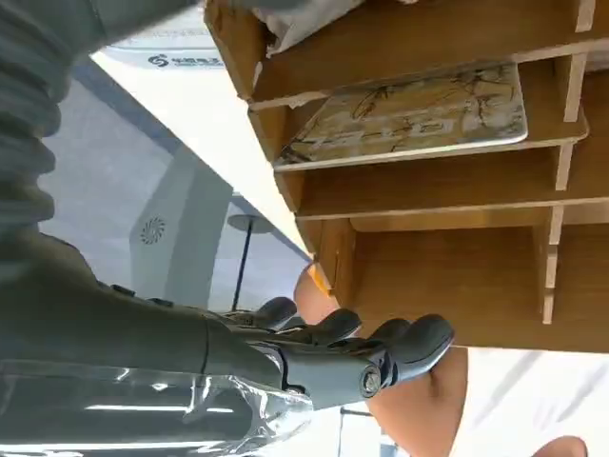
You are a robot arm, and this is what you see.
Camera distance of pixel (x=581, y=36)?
I'd estimate 100 mm.

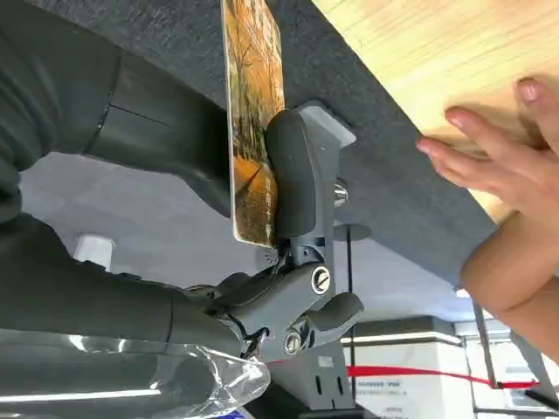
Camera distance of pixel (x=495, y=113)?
I'd estimate 275 mm.

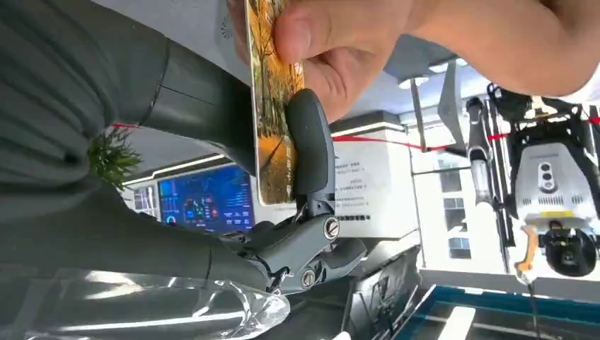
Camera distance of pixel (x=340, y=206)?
I'd estimate 5508 mm.

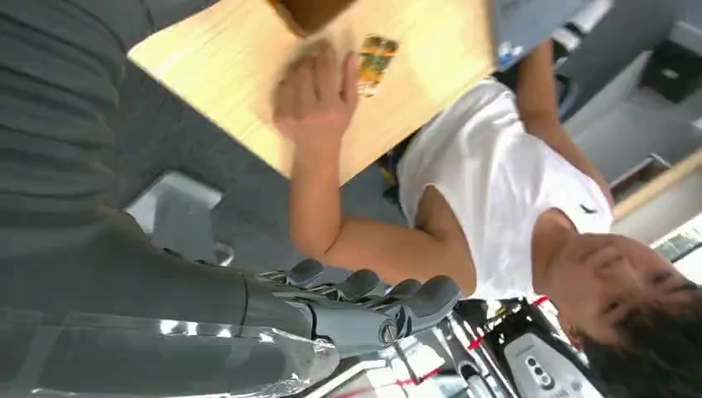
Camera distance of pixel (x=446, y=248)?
I'd estimate 639 mm.

